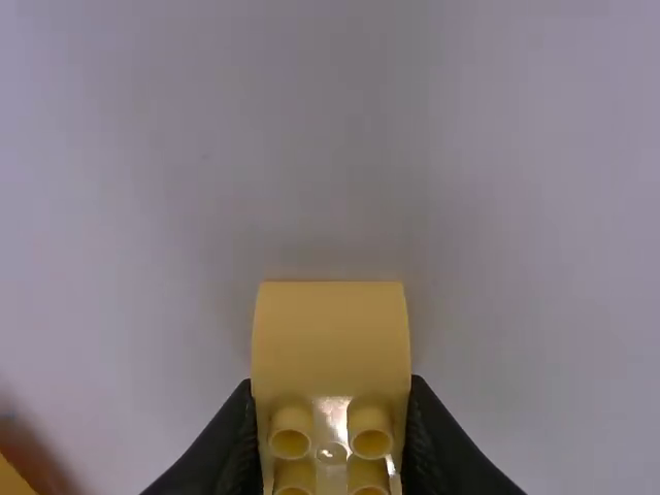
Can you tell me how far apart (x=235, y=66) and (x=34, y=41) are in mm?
38

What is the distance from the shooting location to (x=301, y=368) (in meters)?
0.08

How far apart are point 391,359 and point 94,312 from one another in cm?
7.2

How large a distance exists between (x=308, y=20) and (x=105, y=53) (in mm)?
38

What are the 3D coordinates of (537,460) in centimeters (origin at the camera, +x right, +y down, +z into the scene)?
(5.8, 5.8, 11.2)

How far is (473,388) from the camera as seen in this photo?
0.10 m

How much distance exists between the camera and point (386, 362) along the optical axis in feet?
0.26

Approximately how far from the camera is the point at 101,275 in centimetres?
9.3

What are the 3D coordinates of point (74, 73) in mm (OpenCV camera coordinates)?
(-49, -34, 76)

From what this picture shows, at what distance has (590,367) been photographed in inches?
3.88

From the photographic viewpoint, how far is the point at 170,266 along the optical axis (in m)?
0.09

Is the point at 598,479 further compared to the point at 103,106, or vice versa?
the point at 598,479

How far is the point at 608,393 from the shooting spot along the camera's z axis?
0.10 m

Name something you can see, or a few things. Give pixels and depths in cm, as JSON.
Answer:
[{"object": "curved yellow block", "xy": [330, 341], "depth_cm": 8.1}]

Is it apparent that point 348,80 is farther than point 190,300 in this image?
No

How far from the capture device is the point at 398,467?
83 millimetres

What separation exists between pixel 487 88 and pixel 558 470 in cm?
10.6
